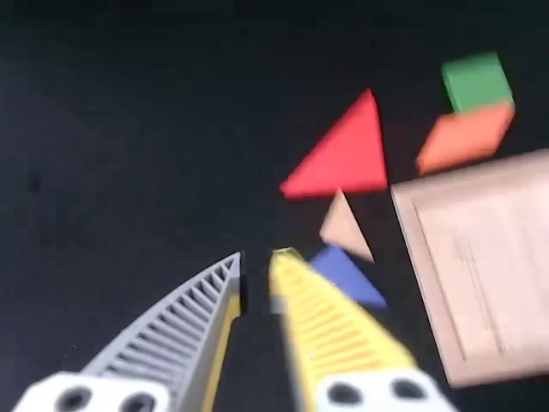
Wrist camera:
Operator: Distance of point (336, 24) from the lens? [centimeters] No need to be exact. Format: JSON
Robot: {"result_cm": 30}
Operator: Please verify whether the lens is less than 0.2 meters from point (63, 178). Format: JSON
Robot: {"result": false}
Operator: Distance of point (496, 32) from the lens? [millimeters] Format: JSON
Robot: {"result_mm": 277}
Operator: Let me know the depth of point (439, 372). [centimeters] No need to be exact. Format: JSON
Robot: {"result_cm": 23}
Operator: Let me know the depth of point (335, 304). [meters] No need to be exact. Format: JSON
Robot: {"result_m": 0.10}
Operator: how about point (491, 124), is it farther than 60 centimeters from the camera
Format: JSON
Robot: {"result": false}
